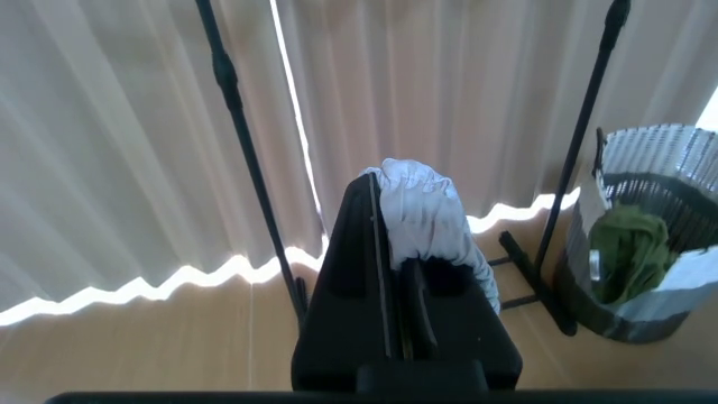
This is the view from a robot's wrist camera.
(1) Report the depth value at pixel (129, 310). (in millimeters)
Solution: 1195 mm
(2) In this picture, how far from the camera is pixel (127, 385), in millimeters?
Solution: 1015 mm
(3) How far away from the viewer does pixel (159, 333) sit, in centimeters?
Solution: 112.0 cm
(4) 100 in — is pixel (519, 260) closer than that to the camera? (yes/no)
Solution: yes
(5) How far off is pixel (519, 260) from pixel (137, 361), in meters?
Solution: 1.218 m
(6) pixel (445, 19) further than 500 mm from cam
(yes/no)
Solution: yes
